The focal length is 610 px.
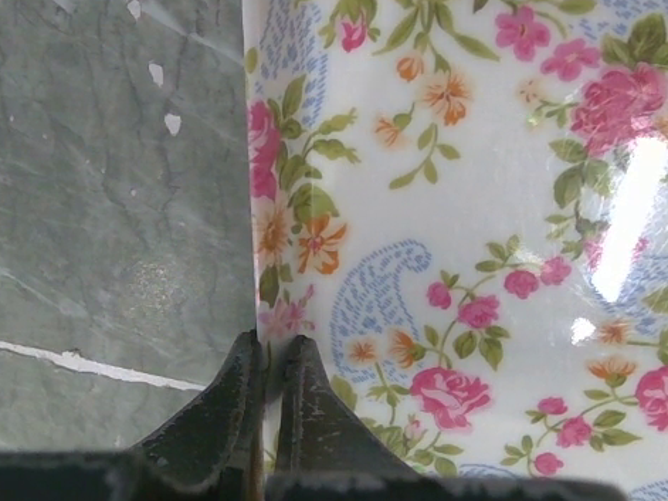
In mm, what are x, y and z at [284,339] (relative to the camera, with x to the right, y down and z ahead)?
(-12, 21, 142)

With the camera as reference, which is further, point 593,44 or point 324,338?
point 324,338

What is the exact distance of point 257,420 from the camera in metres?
0.093

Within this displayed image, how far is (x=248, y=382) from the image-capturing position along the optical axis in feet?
0.348

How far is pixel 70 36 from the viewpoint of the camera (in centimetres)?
13.0

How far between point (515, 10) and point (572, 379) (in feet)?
0.282

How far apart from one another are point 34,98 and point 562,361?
13.7cm

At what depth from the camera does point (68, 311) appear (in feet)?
0.511

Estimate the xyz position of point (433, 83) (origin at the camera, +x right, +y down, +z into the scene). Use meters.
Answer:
(0.020, -0.034, 0.127)

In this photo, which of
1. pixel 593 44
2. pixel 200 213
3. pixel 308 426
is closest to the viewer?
pixel 308 426

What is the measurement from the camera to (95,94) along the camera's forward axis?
13.4cm

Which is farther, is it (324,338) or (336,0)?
(324,338)

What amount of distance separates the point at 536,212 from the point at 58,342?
0.125 meters

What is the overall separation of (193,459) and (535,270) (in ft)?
0.308

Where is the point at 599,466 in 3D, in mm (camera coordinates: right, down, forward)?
(69, 56, 159)

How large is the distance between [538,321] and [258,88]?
83 mm

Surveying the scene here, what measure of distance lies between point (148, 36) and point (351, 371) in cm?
9.0

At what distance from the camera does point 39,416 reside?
0.170m

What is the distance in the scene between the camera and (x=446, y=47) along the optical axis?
0.408 feet

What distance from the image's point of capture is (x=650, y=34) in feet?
0.397

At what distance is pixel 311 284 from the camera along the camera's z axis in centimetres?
14.6

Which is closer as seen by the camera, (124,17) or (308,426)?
(308,426)

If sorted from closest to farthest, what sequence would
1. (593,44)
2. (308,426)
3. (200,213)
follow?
(308,426) → (593,44) → (200,213)
